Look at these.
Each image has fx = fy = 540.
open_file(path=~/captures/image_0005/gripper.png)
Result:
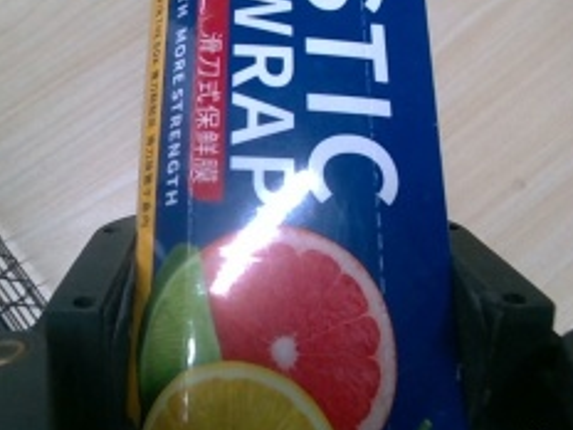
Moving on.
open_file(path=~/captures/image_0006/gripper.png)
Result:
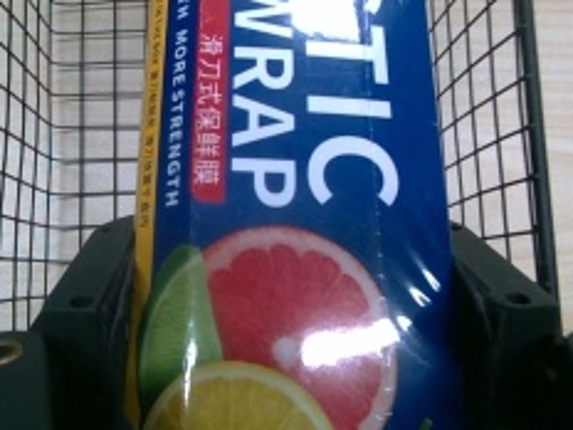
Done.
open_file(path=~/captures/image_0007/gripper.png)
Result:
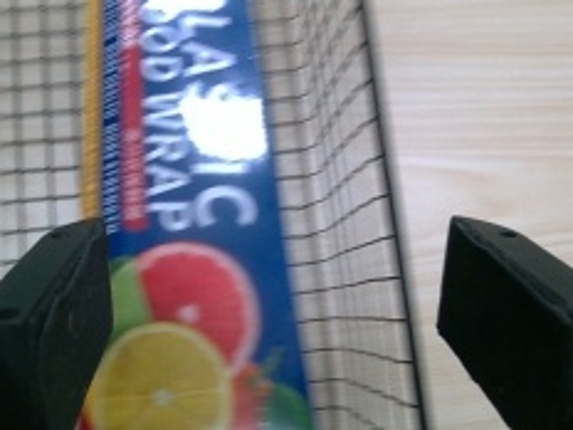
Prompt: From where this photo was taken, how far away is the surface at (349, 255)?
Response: 248 millimetres

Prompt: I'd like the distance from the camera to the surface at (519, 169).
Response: 276 millimetres

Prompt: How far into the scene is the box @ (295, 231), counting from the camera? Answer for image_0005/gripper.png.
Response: 81 millimetres

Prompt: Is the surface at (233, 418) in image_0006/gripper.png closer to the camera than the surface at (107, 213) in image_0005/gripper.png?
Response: yes

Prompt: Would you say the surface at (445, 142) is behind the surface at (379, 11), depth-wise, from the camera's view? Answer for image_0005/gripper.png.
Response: yes

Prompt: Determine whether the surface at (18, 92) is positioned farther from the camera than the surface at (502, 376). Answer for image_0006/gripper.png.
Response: yes

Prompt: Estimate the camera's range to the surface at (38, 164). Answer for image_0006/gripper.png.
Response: 203 millimetres

